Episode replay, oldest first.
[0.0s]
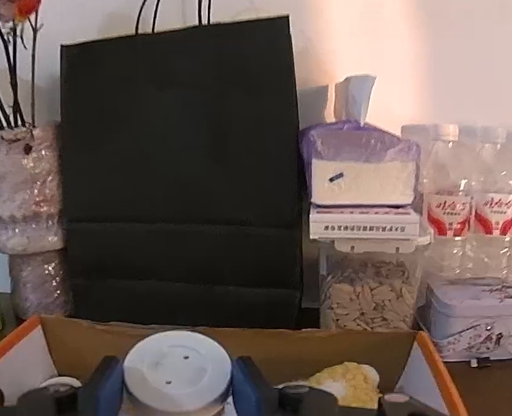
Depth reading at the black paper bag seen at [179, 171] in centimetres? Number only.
45.4
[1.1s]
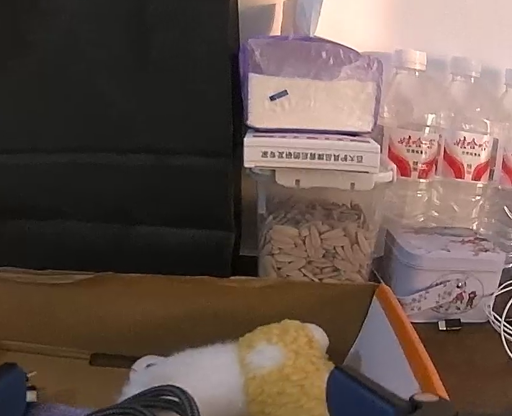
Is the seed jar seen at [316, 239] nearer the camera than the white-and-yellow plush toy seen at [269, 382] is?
no
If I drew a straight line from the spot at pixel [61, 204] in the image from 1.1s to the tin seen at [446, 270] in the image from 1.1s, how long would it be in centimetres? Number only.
34.3
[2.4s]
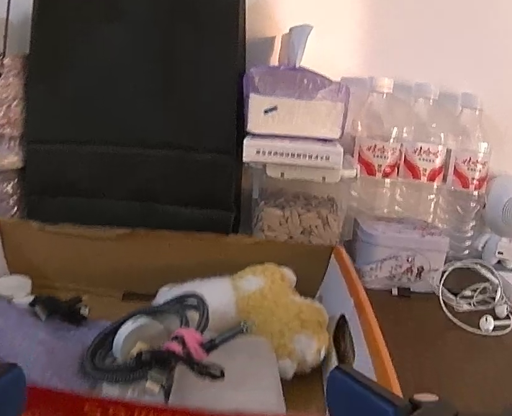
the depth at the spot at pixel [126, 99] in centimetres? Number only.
48.9
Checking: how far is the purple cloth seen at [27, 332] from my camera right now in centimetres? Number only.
25.5
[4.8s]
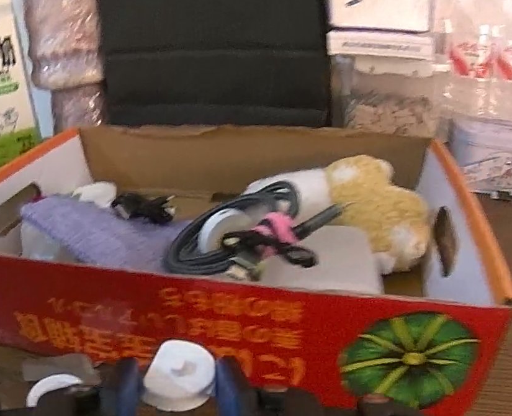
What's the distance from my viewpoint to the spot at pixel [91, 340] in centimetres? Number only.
21.5
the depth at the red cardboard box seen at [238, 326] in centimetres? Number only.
18.9
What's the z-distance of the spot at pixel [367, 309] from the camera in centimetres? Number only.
17.2
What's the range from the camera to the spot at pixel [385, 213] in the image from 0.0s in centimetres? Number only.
39.6
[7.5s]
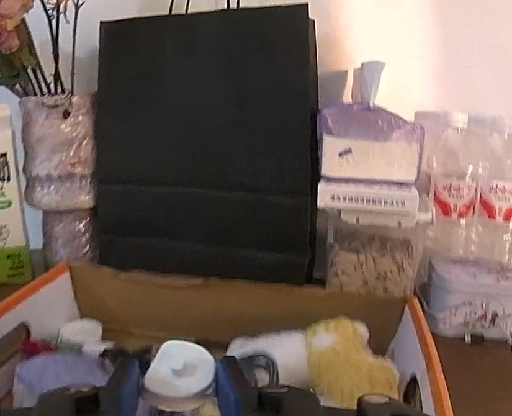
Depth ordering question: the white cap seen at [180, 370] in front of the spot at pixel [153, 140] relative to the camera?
yes
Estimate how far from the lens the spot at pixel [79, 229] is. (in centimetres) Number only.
57.3
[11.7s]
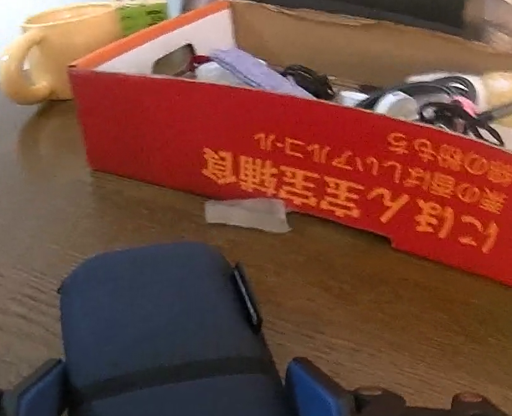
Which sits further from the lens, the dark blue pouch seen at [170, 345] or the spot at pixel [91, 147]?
spot at pixel [91, 147]
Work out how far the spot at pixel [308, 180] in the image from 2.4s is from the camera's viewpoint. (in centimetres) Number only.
49.5
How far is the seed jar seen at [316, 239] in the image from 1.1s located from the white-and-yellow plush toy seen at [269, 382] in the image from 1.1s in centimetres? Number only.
17.9
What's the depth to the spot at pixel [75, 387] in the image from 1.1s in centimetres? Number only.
26.9
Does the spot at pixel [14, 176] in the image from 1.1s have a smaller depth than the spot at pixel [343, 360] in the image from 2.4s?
no
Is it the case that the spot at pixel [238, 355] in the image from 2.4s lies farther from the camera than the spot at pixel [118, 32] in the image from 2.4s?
no
